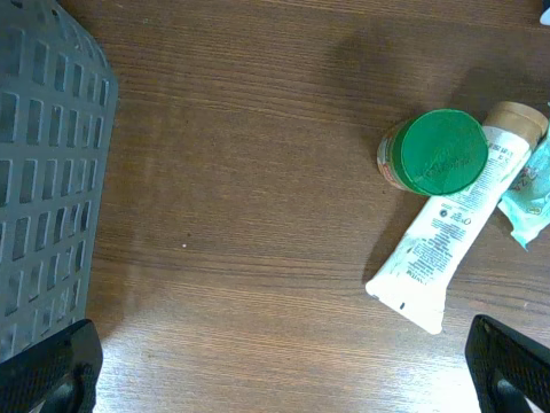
I want to know how far the surface at 383,187 is from the camera.
1: 0.216 m
2: 0.361 m
2
Based on this photo, what's the distance between the surface at 386,187 and the surface at 383,187? Give it in metres.
0.003 m
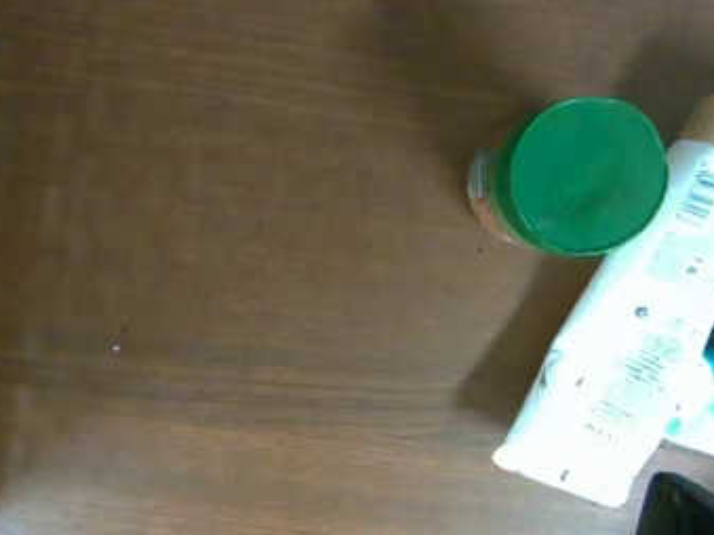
I want to know how far the surface at 243,443 is from the camera.
1: 0.236 m
2: 0.979 m
3: 0.379 m
4: 0.609 m
3
Based on this photo, what's the distance between the surface at 354,125 and the surface at 567,420?
1: 0.098 m
2: 0.027 m
3: 0.188 m
4: 0.051 m
3
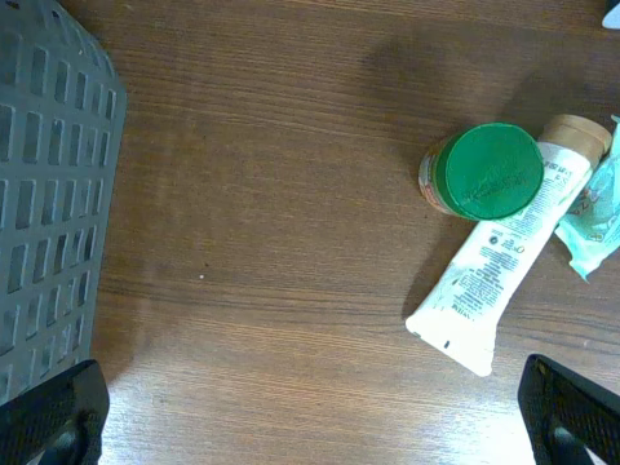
I want to know how far the surface at 388,20 is from the camera.
1: 0.044 m
2: 0.174 m
3: 0.348 m
4: 0.087 m
3
Based on this photo, what's the distance between the surface at 361,366 and the surface at 566,234?
1: 0.203 m
2: 0.098 m
1
